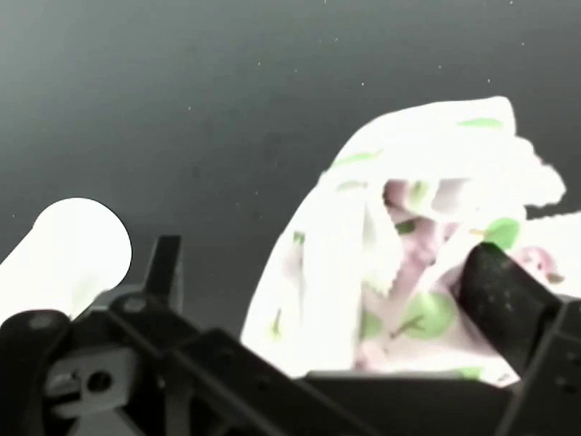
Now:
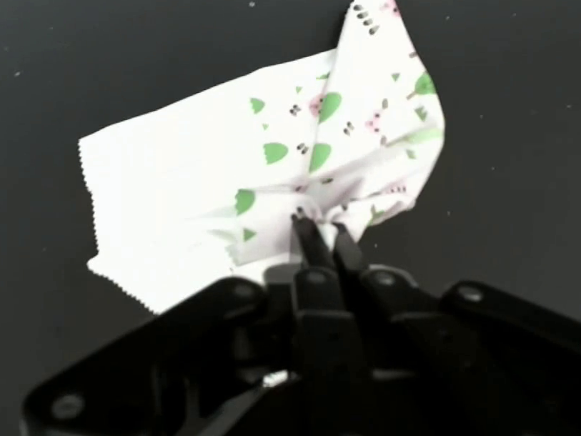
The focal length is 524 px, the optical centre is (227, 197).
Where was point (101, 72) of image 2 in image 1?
out of view
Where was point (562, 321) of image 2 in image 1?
on the gripper
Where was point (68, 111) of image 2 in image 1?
[211, 5]
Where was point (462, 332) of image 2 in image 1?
on the gripper
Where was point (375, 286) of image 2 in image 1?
on the gripper
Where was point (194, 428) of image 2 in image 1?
on the gripper
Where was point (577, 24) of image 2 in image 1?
out of view
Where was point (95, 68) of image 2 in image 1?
out of view
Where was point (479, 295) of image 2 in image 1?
on the gripper
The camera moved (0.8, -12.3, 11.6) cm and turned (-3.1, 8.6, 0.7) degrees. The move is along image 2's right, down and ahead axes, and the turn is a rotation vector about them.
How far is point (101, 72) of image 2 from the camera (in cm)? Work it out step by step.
Match in image 1: out of view, so can't triangulate
Depth: about 26.3 cm
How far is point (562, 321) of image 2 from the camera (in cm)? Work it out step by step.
Match in image 1: it moves with the camera, so can't triangulate
Depth: about 11.1 cm
